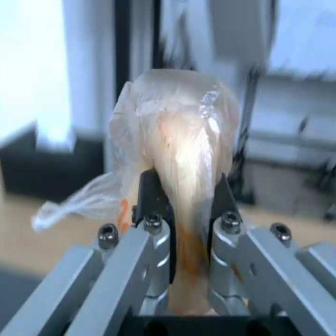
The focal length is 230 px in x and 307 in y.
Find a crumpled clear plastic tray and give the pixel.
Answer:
(177, 139)

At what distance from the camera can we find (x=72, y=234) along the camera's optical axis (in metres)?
0.440

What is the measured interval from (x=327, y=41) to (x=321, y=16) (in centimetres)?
18.4

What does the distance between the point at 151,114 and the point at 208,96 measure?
32 mm

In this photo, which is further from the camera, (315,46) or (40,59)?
(315,46)

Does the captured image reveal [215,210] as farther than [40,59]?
No

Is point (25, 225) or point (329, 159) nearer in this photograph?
point (25, 225)

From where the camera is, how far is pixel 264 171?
272.6 centimetres

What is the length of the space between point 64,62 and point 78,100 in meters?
0.082

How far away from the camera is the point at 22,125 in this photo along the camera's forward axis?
0.587 metres

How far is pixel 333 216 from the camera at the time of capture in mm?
2131

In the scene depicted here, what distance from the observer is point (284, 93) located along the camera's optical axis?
2584mm

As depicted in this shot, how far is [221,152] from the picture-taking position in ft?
0.383

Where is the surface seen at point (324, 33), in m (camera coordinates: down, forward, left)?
(-0.953, 2.191, -1.468)

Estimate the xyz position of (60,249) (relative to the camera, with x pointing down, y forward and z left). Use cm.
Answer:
(11.3, 40.9, 19.7)

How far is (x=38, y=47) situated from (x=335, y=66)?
8.666 feet

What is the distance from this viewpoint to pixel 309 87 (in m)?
2.526

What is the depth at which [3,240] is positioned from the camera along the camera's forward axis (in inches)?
16.20
